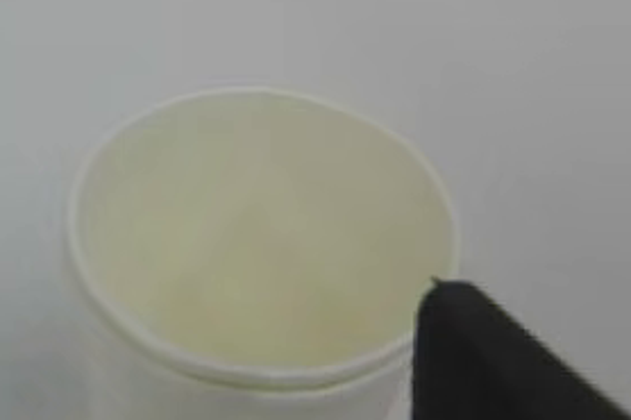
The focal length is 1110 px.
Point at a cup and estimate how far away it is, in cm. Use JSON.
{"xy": [259, 237], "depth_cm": 23.3}
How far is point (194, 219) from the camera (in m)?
0.228
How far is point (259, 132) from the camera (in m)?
0.226
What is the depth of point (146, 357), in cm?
17.3
